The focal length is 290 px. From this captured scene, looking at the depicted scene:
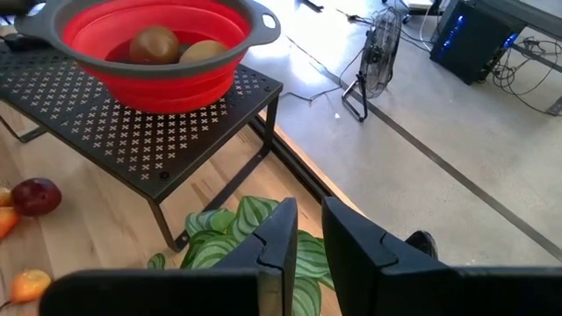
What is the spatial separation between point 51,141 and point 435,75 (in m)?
2.644

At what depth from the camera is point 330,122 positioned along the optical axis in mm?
1828

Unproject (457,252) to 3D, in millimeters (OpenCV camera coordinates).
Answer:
(815, 453, 1343)

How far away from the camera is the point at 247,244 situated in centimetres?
6.8

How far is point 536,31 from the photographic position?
2.185 m

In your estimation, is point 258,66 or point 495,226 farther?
point 258,66

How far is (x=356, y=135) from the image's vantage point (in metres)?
1.778

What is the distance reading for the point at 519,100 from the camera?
7.526ft

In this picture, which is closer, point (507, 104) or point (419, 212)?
point (419, 212)

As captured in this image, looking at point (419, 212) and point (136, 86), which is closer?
point (136, 86)

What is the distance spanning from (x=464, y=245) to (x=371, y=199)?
1.580ft

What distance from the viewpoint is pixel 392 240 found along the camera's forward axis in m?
0.069

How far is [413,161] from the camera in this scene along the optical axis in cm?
169.9

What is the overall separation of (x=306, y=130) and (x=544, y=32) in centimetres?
207.1

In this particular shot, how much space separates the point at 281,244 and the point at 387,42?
1946 mm

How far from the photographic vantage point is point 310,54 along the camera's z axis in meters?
2.347

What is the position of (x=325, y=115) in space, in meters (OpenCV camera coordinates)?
(0.252, -0.275, 1.866)

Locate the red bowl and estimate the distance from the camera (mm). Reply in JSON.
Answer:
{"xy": [158, 53], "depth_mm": 321}
